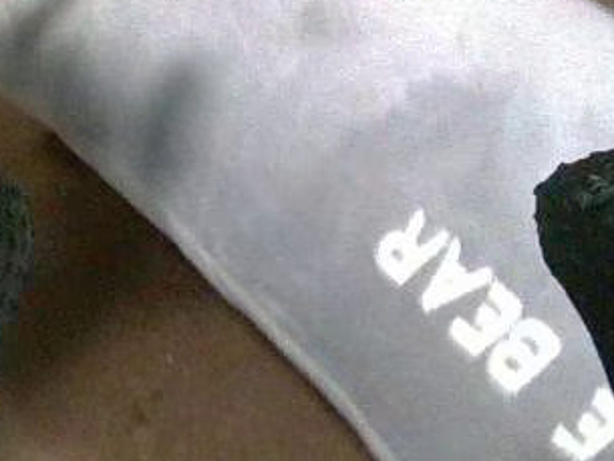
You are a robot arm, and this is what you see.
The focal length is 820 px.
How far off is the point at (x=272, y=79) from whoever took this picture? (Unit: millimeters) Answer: Approximately 308 mm.
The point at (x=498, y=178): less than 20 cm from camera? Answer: Nope.
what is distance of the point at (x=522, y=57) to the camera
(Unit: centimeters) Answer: Approximately 31.1 cm.
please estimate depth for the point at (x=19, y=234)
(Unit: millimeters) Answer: Approximately 96 mm.
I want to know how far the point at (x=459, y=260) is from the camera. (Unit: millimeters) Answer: Approximately 277 mm.
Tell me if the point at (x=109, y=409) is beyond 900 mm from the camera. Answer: Nope.
